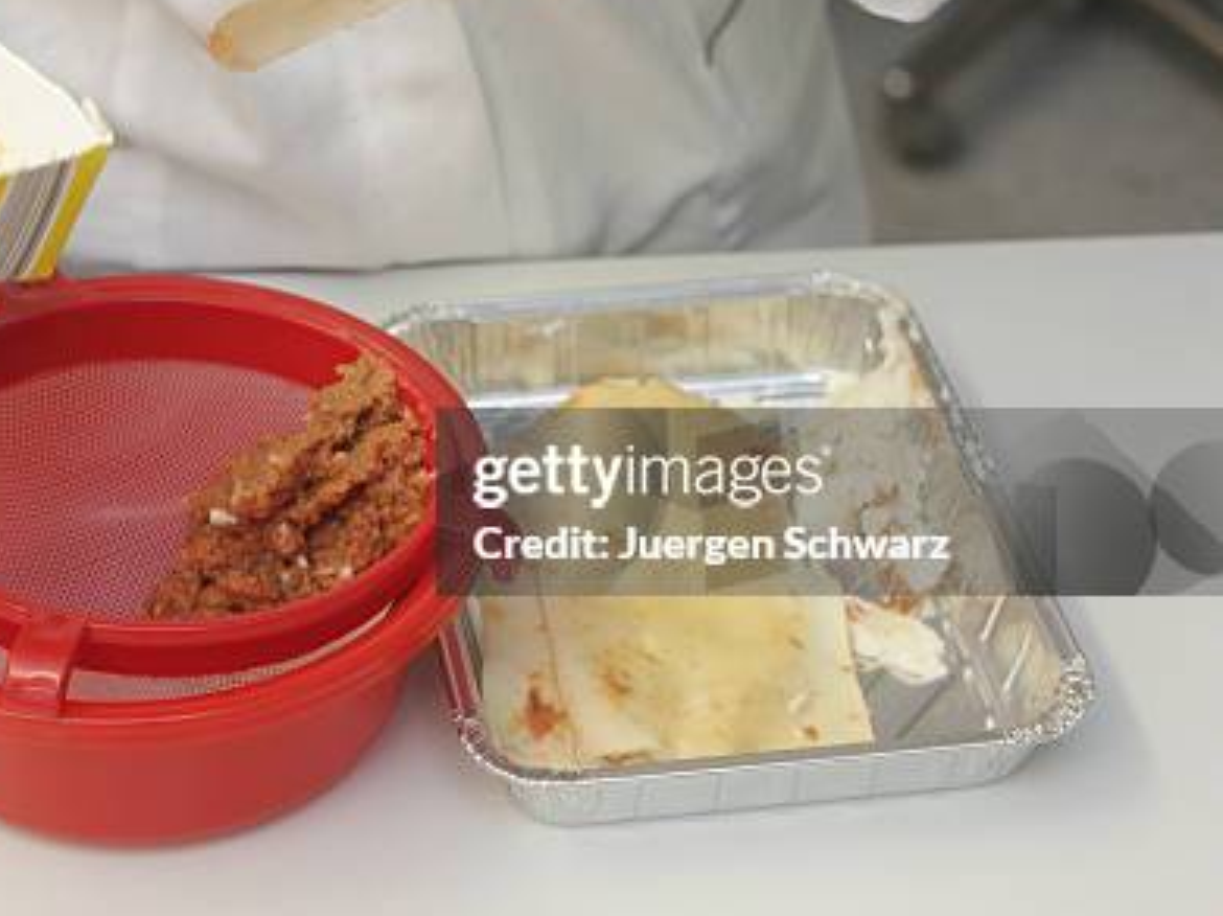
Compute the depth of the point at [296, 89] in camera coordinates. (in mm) 999 mm.
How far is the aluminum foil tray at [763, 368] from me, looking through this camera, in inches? 40.1 in.
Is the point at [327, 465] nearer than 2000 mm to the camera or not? Yes.
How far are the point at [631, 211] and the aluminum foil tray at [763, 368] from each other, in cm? 8.3 cm.
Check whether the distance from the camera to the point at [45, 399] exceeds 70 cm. Yes.
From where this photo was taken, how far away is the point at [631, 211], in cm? 106.8 cm.
